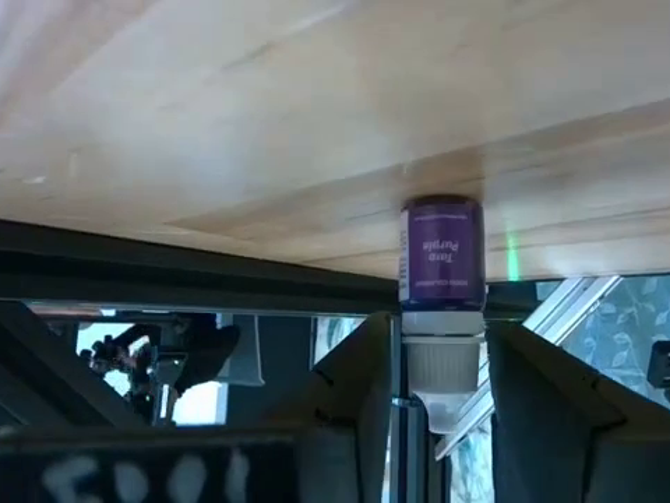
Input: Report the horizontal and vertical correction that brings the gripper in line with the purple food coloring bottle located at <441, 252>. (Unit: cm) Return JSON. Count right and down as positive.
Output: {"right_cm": -0.2, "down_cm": -2.4}
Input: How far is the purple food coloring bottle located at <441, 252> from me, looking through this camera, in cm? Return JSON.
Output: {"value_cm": 9.3}
